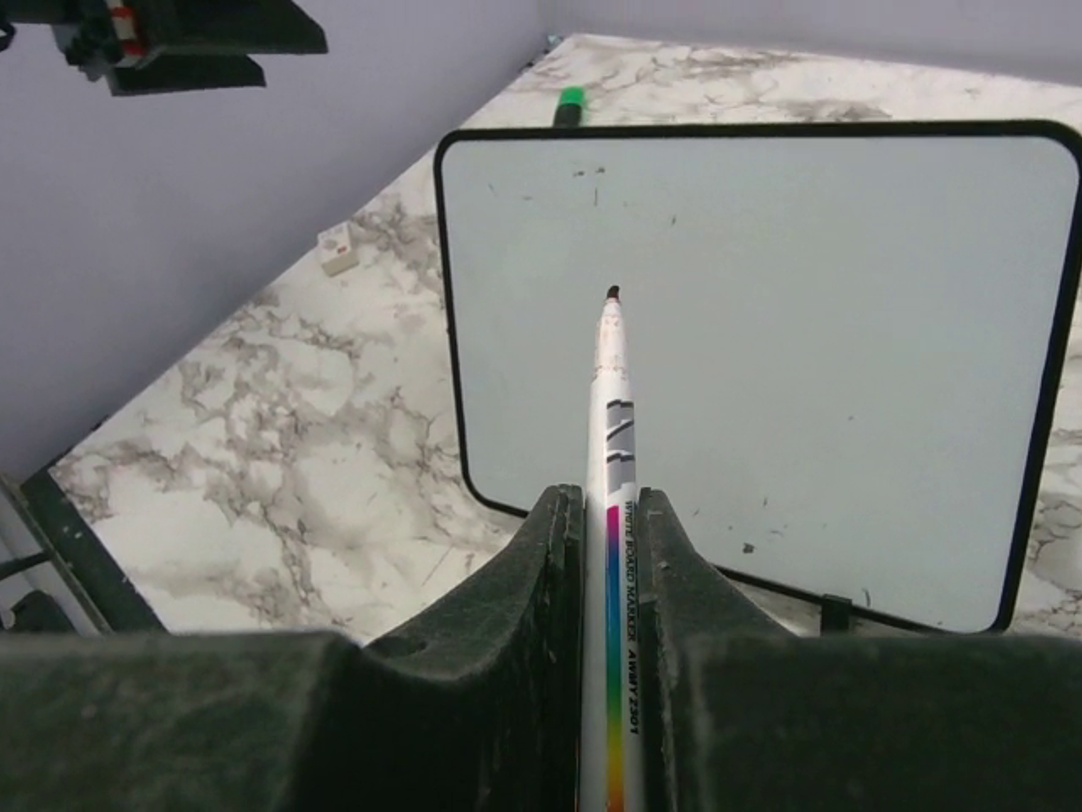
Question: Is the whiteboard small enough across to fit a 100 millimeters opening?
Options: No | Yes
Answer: No

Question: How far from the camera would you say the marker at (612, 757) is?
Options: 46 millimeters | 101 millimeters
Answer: 101 millimeters

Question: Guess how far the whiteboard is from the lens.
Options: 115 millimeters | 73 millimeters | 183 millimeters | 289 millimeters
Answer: 289 millimeters

